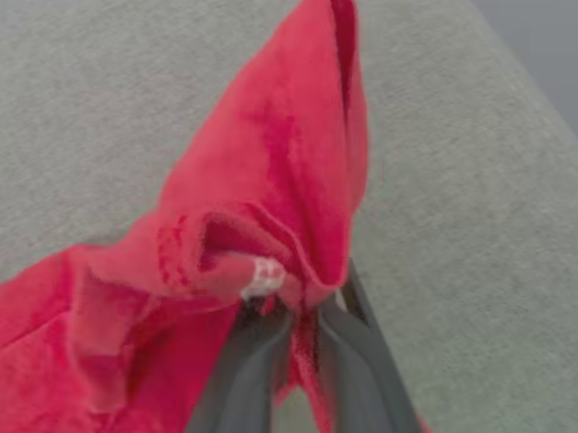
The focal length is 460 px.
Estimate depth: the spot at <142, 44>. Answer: That's 20.8cm.
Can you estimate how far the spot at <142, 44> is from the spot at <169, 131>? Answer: It comes to 4.4cm.
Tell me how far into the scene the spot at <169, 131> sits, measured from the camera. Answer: 20.7cm.
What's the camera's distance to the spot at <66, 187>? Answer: Roughly 21.4cm from the viewpoint.
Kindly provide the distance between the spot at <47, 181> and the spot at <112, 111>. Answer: That's roughly 4.6cm.
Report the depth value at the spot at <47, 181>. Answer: 21.7cm.
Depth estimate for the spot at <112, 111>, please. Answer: Looks like 21.2cm.
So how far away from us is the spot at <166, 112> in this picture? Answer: Roughly 20.7cm.
